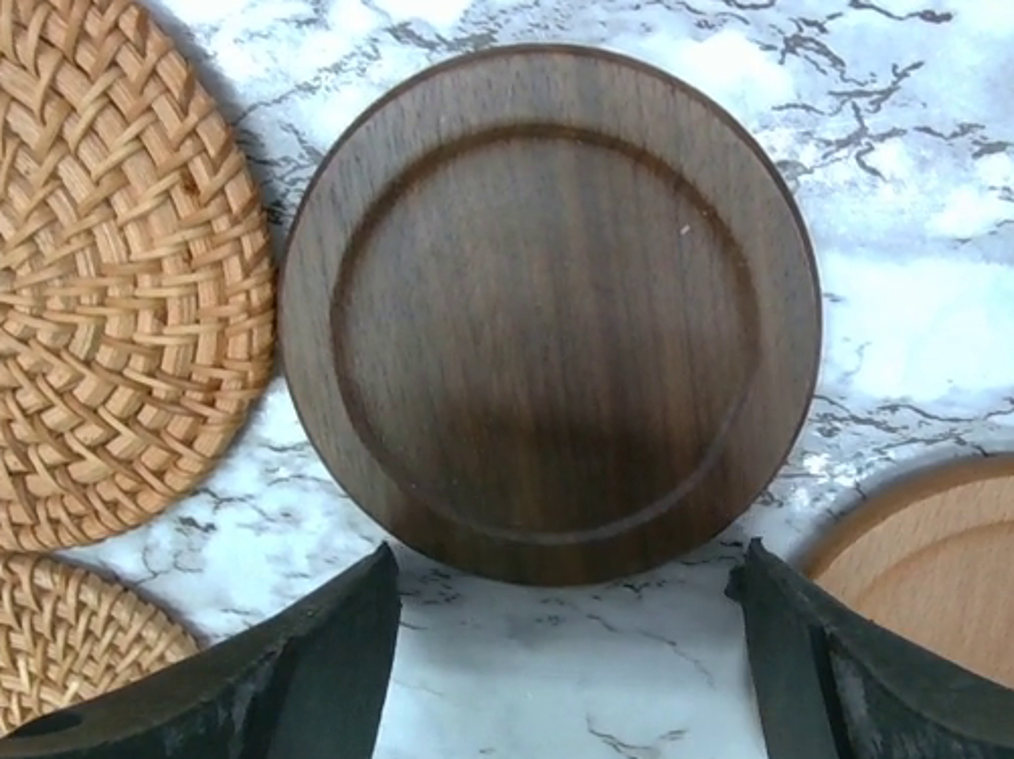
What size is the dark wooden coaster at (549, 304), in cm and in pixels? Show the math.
True size ≈ 8.8 cm
Edges: (549, 47), (549, 583)
Size in the image = 583 - 47 = 536 px
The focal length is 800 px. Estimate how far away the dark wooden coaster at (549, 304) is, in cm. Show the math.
Depth = focal length * true size / size in the image = 800 * 8.8 / 536 = 13.1 cm
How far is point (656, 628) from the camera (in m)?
0.157
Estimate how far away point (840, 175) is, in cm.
12.8
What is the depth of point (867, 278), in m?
0.133
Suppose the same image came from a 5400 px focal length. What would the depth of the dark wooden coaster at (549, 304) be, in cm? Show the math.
Depth = focal length * true size / size in the image = 5400 * 8.8 / 536 = 88.7 cm
